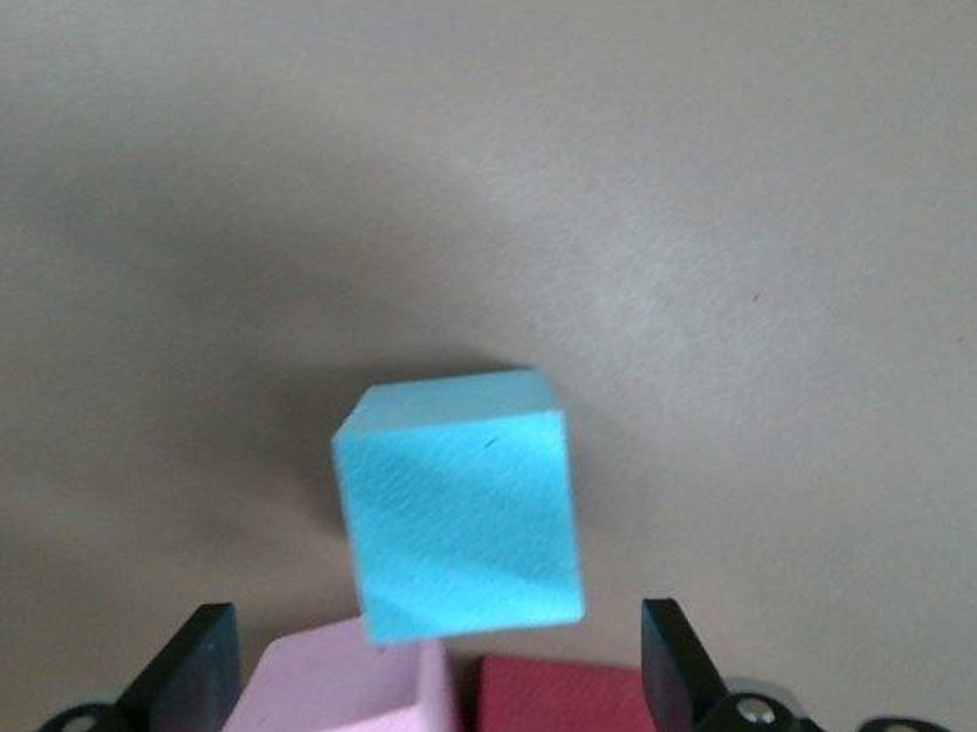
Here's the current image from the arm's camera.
Is the arm lined up on the red block at (562, 722), give or take 4 cm? Yes or no?
no
fingertips to the pink block at (343, 715), forward component along the gripper's pointing direction only? Give it in centimetres.
That'd be 1.9 cm.
Am I supposed to move up or down in my camera frame to point at the pink block at (343, 715)?
Move the hand down.
Is the pink block at (343, 715) found on the right side of the jaws from the camera's view? Yes or no?
no
Looking down the gripper's axis, how far ahead of the tips is the red block at (562, 722)? Give it in centimetres.
5.0 cm in the pointing direction.
